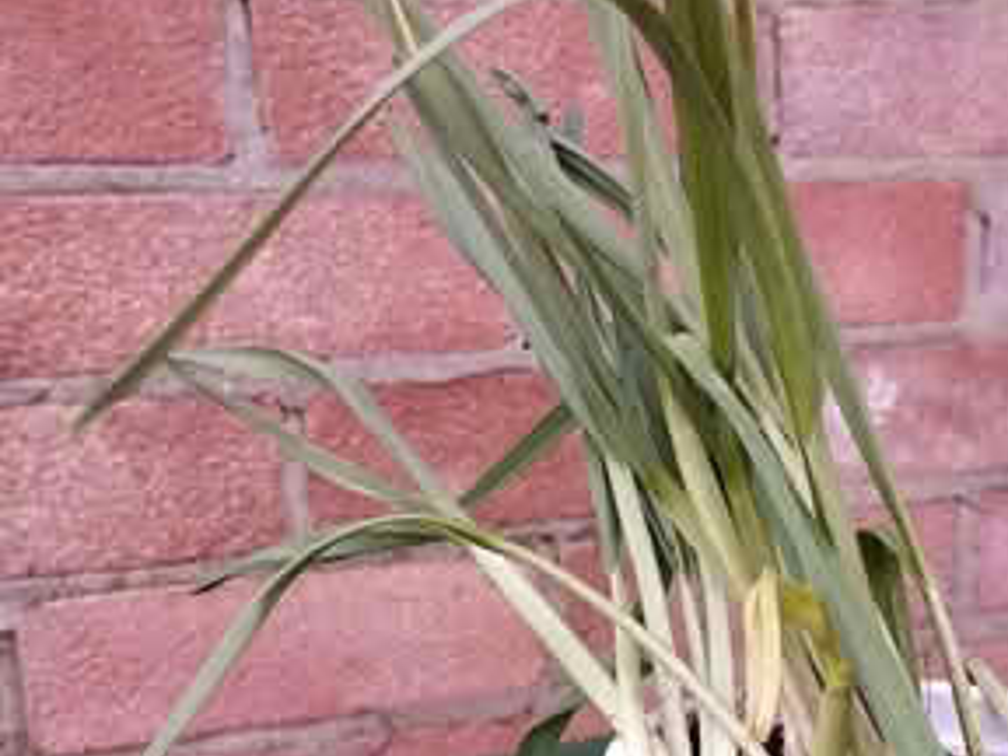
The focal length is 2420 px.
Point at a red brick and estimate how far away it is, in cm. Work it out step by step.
Location: (285, 666)
Edges: (26, 673), (523, 631)
Size in the image = √((523 − 26)² + (673 − 631)²) = 499 px
Actual size ≈ 18.2 cm
Distance from the camera = focal length × actual size ÷ size in the image = 2420 × 18.2 ÷ 499 = 88.3 cm
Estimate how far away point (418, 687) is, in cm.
90.7
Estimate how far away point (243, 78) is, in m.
0.81
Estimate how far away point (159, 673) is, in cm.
85.5
